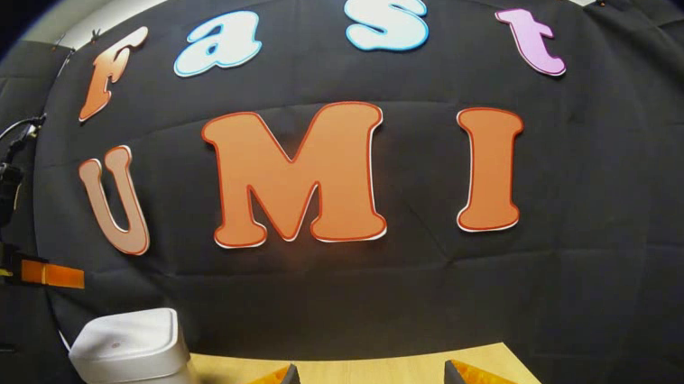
By my estimate, the garbage bin at (x=132, y=359) is 9.6 inches from the camera.
The image puts the spot at (x=532, y=266) at a depth of 22.8 inches.
A string stretched from the garbage bin at (x=132, y=359) to the spot at (x=550, y=100) would measure 40.5 inches.
From where the picture was taken, the spot at (x=417, y=61) is about 22.4 inches away.
